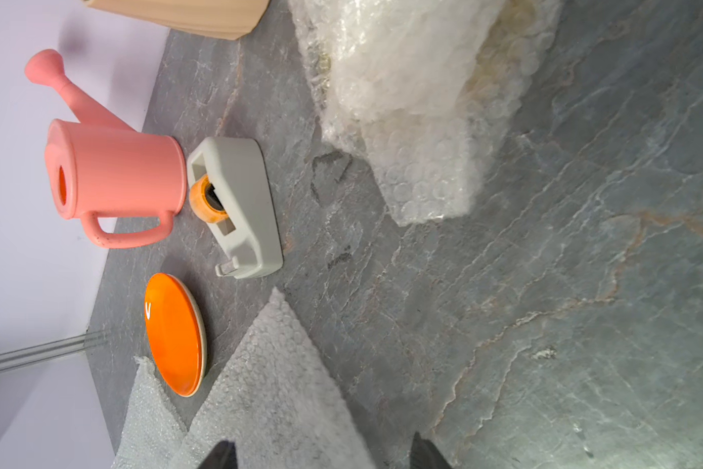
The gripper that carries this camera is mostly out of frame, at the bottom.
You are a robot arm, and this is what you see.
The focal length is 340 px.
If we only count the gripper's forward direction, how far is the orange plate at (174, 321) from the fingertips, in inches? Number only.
12.1
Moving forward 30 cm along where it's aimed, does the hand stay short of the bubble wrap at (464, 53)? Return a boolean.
false
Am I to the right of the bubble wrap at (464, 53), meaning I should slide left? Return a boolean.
false
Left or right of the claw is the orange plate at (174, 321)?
left
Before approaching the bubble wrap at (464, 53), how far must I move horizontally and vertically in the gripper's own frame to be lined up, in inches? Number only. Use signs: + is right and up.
(2.6, 4.0)
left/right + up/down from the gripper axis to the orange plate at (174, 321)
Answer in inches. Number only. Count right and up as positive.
(-7.4, -6.5)
